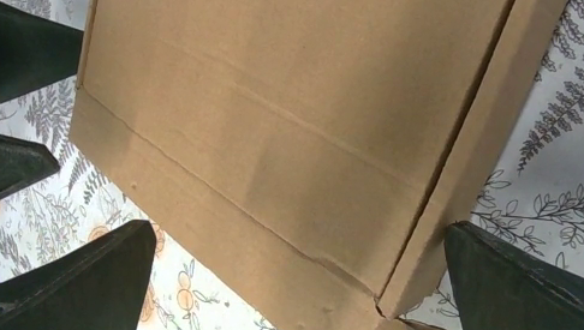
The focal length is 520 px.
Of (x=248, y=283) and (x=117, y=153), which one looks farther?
(x=117, y=153)

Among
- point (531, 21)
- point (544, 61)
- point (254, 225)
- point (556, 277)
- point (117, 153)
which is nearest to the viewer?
point (556, 277)

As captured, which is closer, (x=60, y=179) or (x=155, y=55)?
(x=155, y=55)

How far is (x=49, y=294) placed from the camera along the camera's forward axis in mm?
91

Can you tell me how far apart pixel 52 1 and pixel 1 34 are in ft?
0.302

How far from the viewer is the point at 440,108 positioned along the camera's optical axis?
13.9 centimetres

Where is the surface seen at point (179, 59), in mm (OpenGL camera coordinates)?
(-45, 42, -208)

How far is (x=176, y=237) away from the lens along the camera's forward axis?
0.694 ft

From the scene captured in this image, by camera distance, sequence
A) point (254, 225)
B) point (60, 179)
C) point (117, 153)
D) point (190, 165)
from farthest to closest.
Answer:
point (60, 179)
point (117, 153)
point (190, 165)
point (254, 225)

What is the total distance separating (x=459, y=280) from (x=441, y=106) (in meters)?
0.047

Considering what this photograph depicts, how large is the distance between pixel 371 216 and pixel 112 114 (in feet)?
0.472

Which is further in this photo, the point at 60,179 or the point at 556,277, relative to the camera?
the point at 60,179

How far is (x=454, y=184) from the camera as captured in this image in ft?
0.458

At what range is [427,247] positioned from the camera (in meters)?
0.145

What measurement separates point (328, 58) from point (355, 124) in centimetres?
2.3

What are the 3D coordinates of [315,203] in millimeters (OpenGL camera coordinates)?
(8, -12, -166)

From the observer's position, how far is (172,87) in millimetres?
212

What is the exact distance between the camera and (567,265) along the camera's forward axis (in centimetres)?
14.9

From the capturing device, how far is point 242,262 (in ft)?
0.618

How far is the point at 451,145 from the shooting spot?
0.455 feet

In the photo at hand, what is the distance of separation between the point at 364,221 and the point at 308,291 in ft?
0.106

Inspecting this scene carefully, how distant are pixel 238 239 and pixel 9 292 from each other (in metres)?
0.101

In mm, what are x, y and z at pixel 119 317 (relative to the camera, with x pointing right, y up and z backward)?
(-41, -36, -124)
